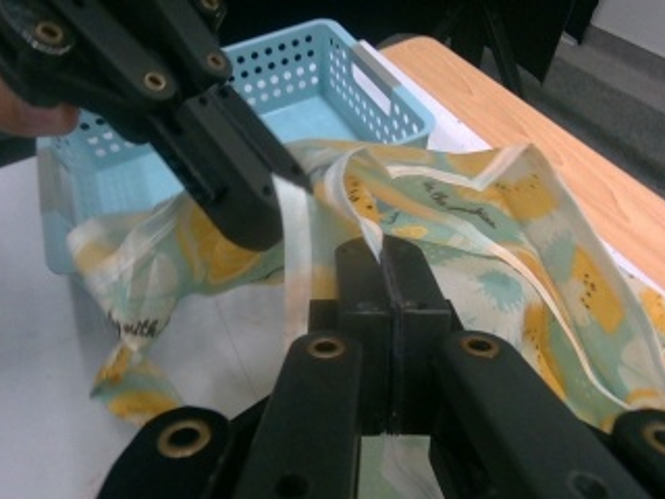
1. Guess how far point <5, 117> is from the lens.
About 12.2 cm
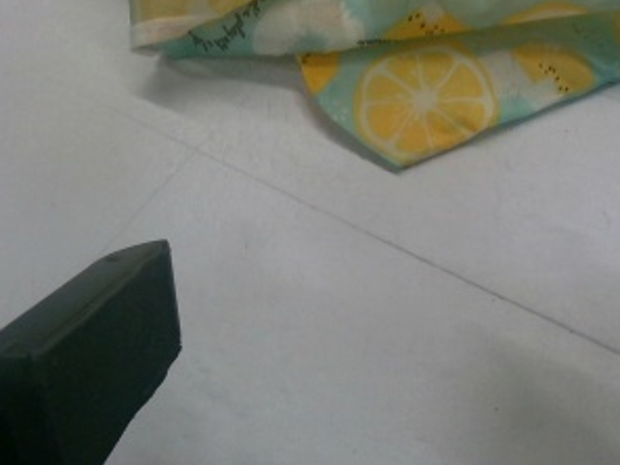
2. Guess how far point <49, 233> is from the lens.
About 17.4 cm
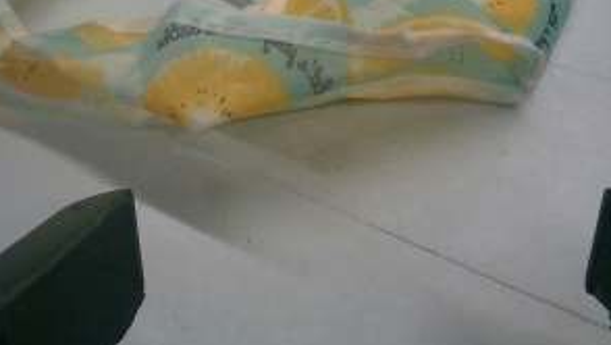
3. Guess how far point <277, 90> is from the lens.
About 12.2 cm
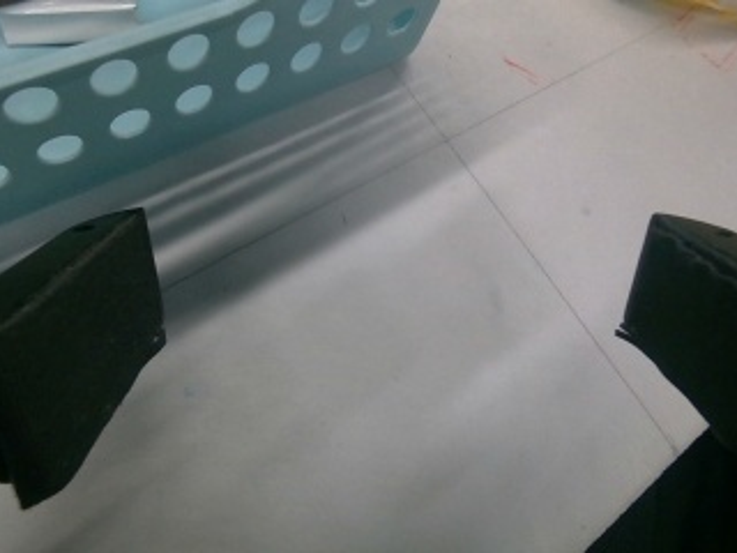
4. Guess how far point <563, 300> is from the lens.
About 14.2 cm
